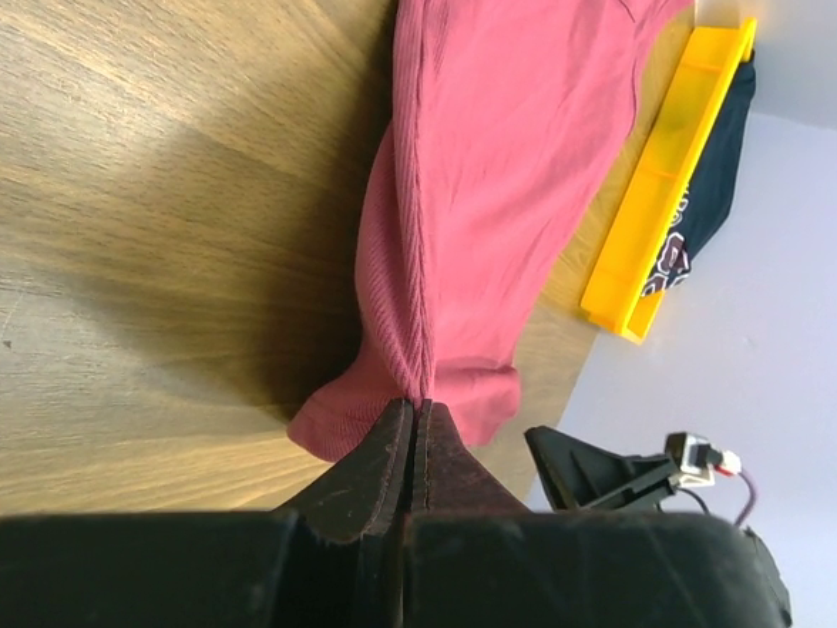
- At what distance from the camera does the ribbed cloth at 517,91 appear in centimeters?
- 31.1 cm
- You're trying to reach the ribbed cloth at 517,91. Move left or right?
- right
